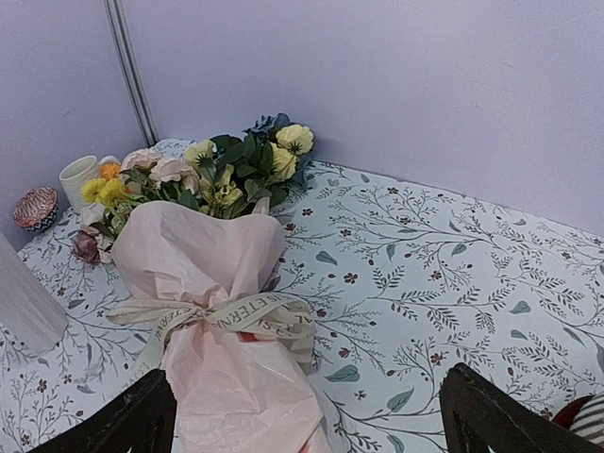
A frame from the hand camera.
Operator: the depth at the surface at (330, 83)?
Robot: 48.3 cm
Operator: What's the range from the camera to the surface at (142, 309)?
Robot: 28.1 cm
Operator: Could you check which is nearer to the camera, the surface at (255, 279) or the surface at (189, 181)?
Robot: the surface at (255, 279)
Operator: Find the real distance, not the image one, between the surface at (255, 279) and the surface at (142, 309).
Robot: 12.1 cm
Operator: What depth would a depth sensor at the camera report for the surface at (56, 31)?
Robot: 46.2 cm
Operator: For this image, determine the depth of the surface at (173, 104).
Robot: 69.2 cm
